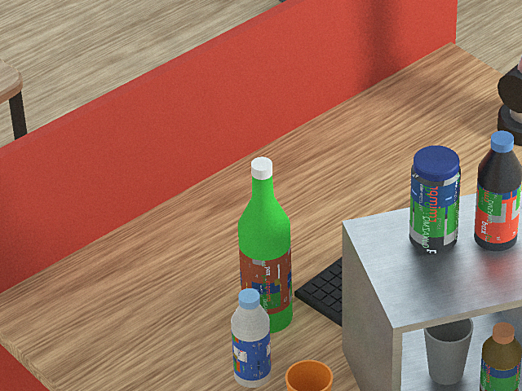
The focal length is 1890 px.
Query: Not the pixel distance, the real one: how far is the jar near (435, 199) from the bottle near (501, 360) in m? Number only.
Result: 0.28
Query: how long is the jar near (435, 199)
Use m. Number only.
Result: 0.15
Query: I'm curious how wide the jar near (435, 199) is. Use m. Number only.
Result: 0.06
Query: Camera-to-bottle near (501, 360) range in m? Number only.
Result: 2.63
